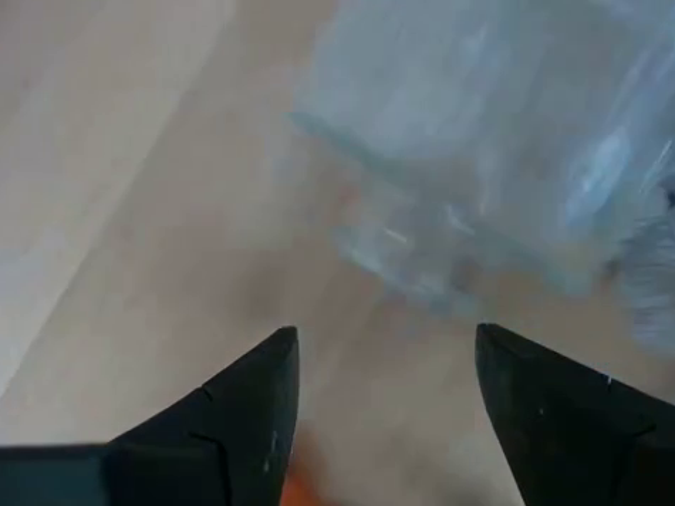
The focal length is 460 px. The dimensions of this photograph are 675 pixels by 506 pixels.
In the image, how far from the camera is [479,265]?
11.3 cm

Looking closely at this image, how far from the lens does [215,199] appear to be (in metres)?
0.113

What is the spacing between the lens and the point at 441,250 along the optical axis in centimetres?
11.3

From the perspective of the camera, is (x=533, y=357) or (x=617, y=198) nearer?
(x=533, y=357)

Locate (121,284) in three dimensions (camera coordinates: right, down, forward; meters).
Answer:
(-0.055, 0.008, 0.117)

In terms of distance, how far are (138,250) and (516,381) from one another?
3.62 inches

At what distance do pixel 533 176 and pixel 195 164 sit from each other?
0.082 metres

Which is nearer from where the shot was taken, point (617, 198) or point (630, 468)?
point (630, 468)

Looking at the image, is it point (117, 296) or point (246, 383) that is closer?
point (246, 383)

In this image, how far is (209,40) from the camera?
0.108 metres

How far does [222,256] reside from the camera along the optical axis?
0.115 m

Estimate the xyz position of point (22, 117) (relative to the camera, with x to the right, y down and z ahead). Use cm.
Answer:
(-7.7, -3.3, 11.2)

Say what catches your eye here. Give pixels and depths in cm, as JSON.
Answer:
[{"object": "vase", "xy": [495, 141], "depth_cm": 10.9}]

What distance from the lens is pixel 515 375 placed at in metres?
0.084

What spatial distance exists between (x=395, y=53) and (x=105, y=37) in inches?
2.69

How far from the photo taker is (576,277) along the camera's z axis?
0.366 ft

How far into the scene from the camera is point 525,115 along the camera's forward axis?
108 millimetres
